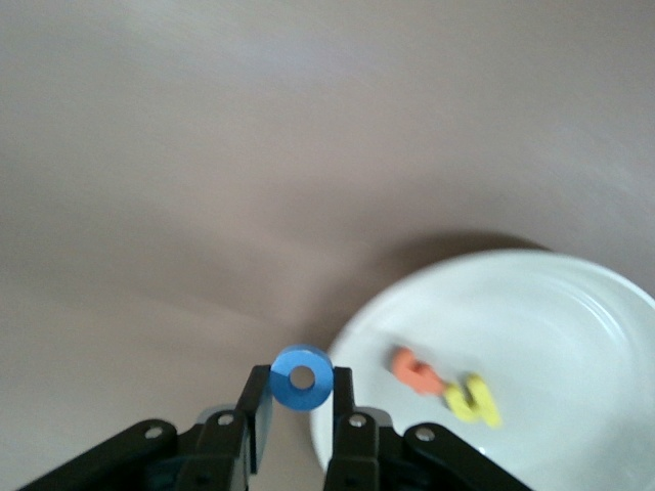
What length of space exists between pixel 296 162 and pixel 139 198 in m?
0.087

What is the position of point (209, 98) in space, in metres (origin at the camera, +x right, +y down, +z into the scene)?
(-0.060, -0.073, 0.194)

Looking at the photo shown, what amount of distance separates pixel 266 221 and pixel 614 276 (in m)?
0.173

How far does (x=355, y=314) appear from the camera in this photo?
0.224 m

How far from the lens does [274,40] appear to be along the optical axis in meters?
0.185

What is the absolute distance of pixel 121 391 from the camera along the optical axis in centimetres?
24.9

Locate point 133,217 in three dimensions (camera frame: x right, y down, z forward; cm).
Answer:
(-10.7, -1.6, 21.5)

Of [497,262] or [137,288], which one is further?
[137,288]

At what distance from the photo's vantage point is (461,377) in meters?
0.226

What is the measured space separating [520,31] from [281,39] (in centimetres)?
10.9

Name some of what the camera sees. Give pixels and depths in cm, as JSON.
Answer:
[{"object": "beige plate", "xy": [553, 307], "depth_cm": 20.8}]

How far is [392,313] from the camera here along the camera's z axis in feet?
0.686

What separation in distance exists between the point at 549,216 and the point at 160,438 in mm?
197

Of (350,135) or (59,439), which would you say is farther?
(59,439)

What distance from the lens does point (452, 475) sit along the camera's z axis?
0.094m

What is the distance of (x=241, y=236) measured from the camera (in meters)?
0.215

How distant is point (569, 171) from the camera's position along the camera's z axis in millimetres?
195

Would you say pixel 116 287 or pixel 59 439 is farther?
pixel 59 439
